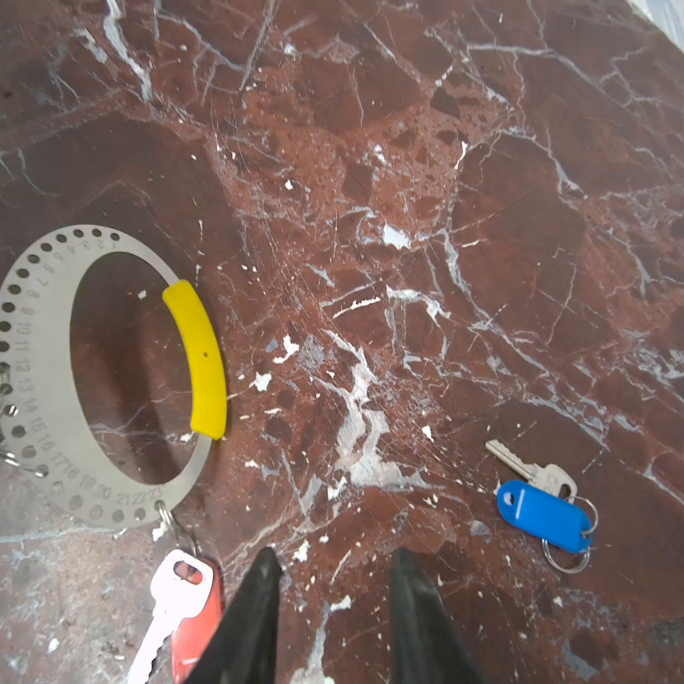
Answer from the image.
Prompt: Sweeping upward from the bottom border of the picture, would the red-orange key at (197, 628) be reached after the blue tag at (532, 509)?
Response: no

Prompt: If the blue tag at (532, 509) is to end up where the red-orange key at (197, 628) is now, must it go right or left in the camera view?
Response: left

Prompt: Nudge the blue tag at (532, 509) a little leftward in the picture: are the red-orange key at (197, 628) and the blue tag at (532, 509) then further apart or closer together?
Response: closer together

